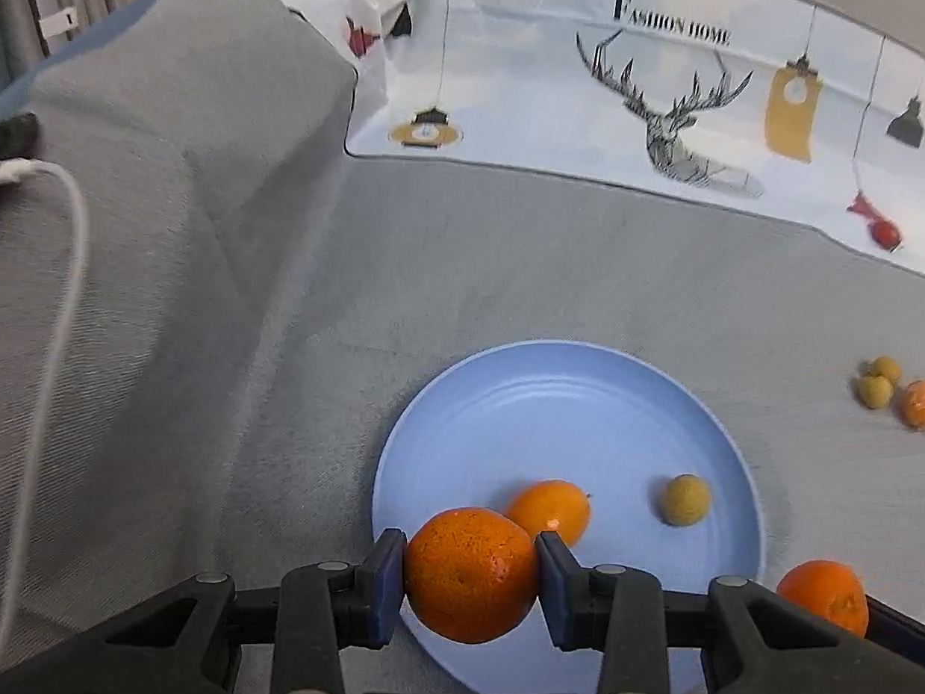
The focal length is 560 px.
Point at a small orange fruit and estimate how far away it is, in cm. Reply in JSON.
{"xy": [550, 512], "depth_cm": 23.6}
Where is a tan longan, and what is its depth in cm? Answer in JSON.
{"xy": [686, 500], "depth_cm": 25.8}
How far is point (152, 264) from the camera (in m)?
0.18
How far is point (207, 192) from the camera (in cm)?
21.1
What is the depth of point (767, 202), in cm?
43.8
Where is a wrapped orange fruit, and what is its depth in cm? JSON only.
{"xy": [923, 405], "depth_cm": 30.9}
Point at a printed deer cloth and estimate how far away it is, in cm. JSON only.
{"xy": [677, 97], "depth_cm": 47.5}
